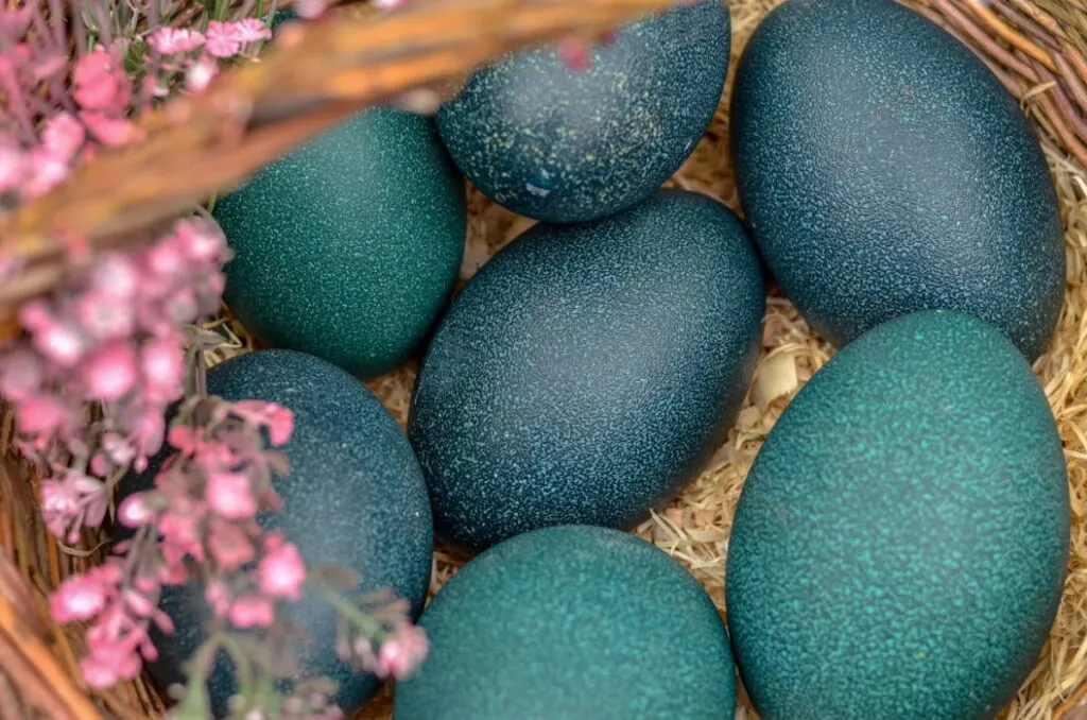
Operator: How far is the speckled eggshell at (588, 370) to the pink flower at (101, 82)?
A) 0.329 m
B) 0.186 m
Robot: B)
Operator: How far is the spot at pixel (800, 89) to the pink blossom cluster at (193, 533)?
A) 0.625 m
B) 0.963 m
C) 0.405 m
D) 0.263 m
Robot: D)
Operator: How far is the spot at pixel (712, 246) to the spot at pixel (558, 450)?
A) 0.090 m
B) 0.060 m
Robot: A)
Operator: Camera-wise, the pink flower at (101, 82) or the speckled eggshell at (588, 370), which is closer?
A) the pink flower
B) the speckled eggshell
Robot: A)
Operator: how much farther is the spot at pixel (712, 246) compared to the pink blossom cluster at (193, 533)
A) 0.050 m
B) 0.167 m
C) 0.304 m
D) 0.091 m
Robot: B)
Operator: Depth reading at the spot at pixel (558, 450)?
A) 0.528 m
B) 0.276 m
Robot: A)
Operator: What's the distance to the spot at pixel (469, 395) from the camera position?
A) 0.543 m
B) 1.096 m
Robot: A)
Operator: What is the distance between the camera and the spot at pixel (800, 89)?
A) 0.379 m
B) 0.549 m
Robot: B)
